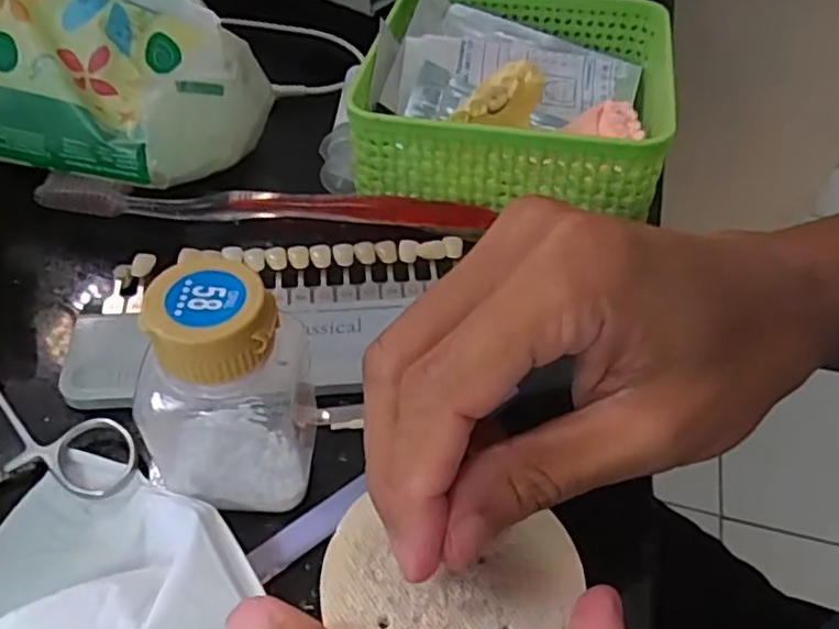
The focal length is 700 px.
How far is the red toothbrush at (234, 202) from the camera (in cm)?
29.3
